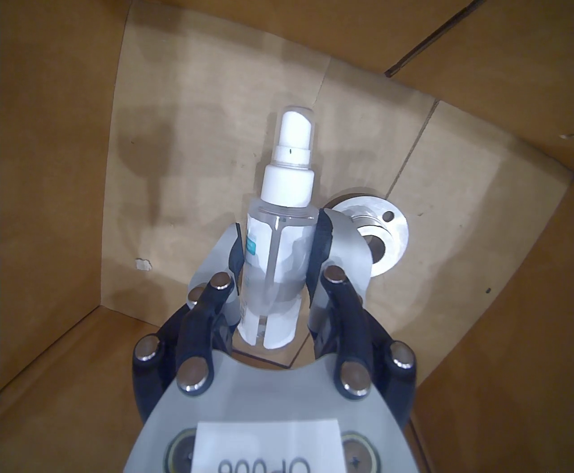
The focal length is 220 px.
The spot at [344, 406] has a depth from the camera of 5.5 cm.
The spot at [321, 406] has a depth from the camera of 5.5 cm.
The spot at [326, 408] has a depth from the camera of 5.5 cm.
